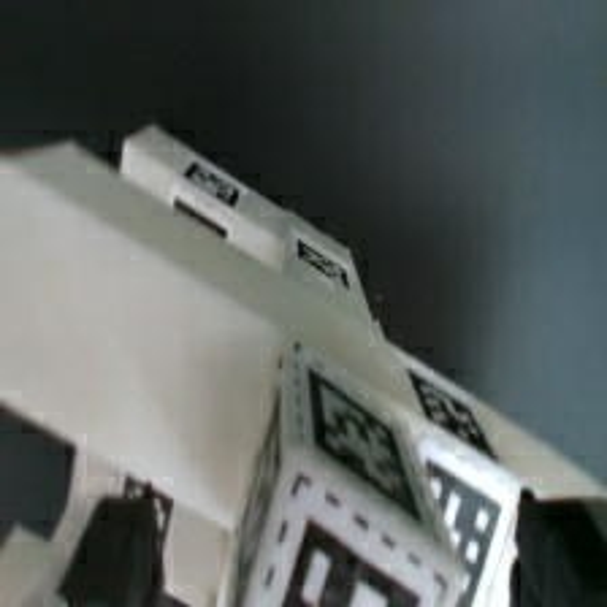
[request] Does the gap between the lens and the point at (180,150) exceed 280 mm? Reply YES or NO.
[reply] NO
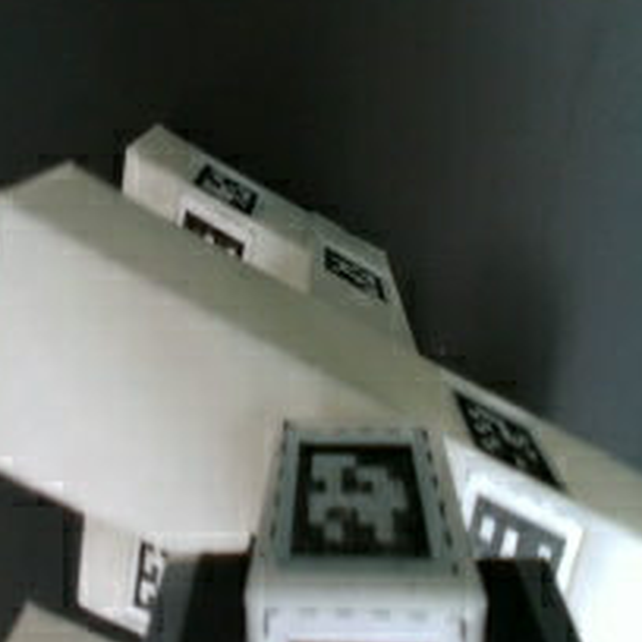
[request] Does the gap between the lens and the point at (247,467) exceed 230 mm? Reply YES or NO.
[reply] NO
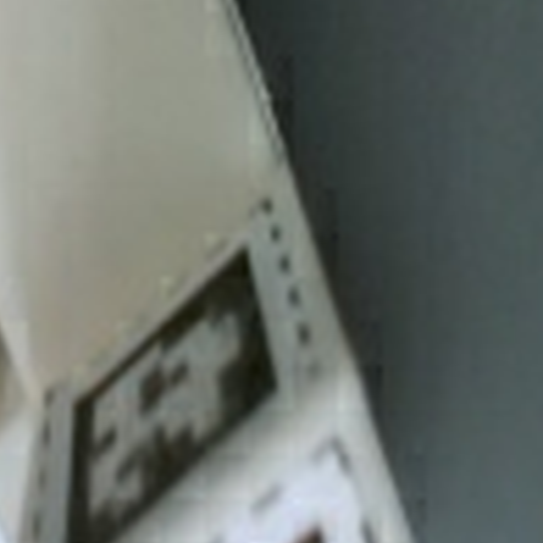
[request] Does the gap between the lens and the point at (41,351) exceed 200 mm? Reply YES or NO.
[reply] NO
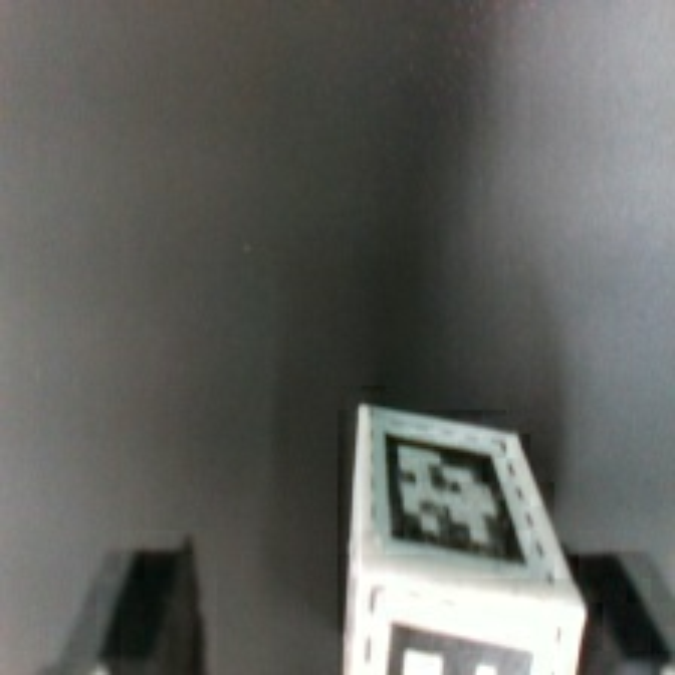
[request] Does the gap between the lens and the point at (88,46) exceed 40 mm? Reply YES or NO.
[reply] YES
